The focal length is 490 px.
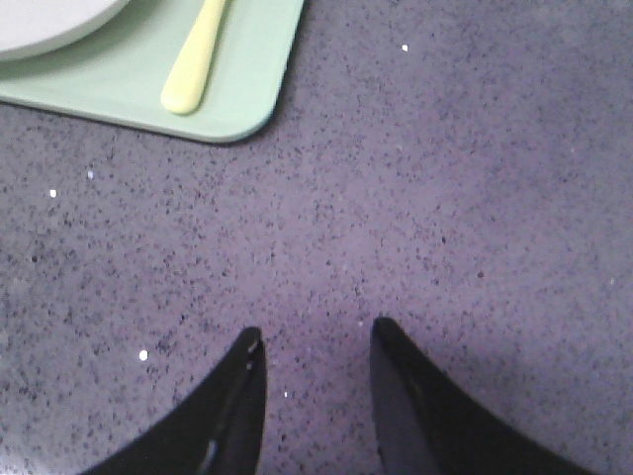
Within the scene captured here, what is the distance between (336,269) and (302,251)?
0.067 feet

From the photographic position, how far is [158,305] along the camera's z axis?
23.9 centimetres

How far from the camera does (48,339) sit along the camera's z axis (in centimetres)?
22.9

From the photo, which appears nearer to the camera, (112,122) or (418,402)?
(418,402)

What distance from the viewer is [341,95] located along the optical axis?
1.000 ft

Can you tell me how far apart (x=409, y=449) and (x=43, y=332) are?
0.209 metres

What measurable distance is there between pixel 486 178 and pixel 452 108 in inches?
2.06

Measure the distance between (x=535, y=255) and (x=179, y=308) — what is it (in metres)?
0.190

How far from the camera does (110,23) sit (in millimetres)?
313

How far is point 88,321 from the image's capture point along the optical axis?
9.20 inches

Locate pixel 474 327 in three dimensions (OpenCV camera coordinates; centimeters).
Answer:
(8.1, 5.1, 24.6)

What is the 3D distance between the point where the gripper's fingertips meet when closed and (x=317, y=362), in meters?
0.121

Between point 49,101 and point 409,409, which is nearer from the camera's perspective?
point 409,409

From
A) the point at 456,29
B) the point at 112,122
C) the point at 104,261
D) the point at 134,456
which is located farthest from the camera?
the point at 456,29

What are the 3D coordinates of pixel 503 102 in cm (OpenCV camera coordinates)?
(12.1, -7.9, 31.2)

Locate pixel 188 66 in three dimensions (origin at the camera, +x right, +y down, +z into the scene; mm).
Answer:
(-76, -96, 297)

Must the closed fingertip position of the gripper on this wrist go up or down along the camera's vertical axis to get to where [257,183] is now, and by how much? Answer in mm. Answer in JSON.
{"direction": "up", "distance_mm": 56}

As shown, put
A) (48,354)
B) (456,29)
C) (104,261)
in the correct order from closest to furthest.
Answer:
(48,354), (104,261), (456,29)

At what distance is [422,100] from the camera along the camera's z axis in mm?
308

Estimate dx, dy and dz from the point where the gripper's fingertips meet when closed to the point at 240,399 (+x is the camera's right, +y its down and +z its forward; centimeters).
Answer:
(-1.5, -0.3, -3.5)

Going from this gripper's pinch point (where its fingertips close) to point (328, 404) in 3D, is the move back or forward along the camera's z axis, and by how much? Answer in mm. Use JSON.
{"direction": "forward", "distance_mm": 108}

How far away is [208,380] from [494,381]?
7.35 inches

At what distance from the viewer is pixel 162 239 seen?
25.4cm

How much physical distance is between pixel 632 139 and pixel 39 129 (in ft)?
1.165

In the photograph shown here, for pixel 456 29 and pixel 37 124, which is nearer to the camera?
pixel 37 124

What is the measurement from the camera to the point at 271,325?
239mm

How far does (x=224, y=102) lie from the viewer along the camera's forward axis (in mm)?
291
